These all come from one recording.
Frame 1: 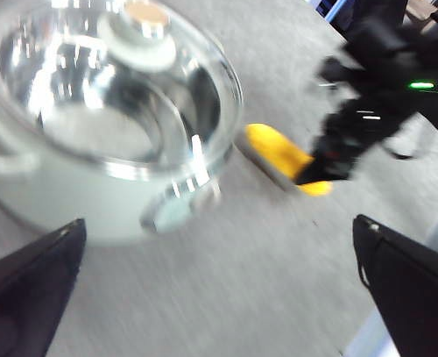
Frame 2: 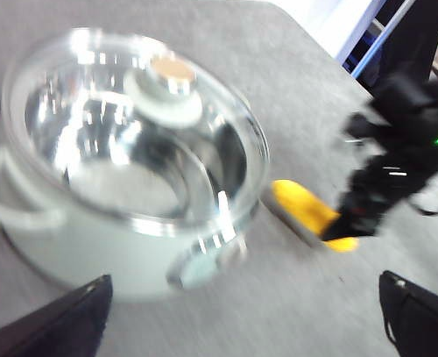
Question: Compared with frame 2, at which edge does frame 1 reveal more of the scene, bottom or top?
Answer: bottom

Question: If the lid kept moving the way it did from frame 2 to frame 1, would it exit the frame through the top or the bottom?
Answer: the top

